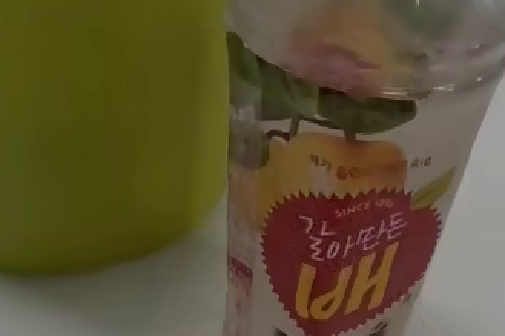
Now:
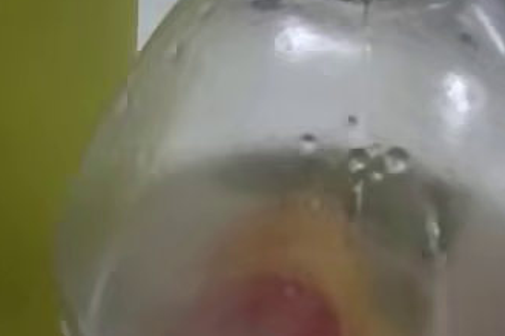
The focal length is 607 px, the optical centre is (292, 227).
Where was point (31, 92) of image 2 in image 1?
out of view
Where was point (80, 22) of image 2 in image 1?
out of view
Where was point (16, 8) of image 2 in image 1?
out of view
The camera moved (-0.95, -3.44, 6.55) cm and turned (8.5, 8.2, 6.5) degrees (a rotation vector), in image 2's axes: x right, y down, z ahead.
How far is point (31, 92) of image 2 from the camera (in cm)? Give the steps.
Match in image 1: out of view, so can't triangulate
Depth by eye ≈ 11.5 cm
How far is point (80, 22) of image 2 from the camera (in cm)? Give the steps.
Match in image 1: out of view, so can't triangulate
Depth by eye ≈ 12.0 cm
